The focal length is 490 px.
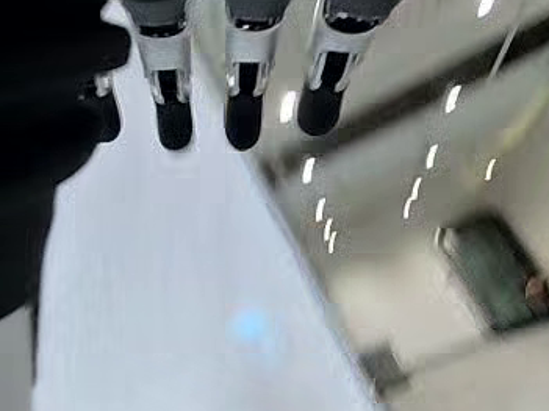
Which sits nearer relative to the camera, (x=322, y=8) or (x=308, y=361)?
(x=322, y=8)

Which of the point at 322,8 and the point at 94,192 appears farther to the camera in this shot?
the point at 94,192

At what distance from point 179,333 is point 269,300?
0.337ft

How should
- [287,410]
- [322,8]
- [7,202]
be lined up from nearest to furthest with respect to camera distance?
[7,202]
[322,8]
[287,410]

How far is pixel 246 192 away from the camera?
0.54 m

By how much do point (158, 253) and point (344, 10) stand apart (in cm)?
44.5

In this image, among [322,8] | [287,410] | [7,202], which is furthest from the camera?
[287,410]

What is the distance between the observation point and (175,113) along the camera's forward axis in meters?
0.17

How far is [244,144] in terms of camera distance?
0.20 metres

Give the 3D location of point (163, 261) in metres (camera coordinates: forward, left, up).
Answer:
(0.532, 0.123, -0.062)

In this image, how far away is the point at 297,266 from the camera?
511mm

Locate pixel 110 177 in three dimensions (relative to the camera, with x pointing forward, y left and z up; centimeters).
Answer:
(57.9, 19.8, 3.5)

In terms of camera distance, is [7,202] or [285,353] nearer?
[7,202]

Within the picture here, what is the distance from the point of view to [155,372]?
19.47 inches

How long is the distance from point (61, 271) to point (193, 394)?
21.6 cm

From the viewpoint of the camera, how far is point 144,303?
1.702 feet

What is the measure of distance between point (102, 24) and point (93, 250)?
536 millimetres

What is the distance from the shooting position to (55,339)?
52.4 cm

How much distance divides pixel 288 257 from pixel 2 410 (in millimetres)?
460

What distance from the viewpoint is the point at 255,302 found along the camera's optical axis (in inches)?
19.80

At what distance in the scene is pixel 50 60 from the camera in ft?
0.16

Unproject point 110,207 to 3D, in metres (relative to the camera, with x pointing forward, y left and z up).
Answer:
(0.567, 0.195, -0.001)

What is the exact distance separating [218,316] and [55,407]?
21.1 centimetres
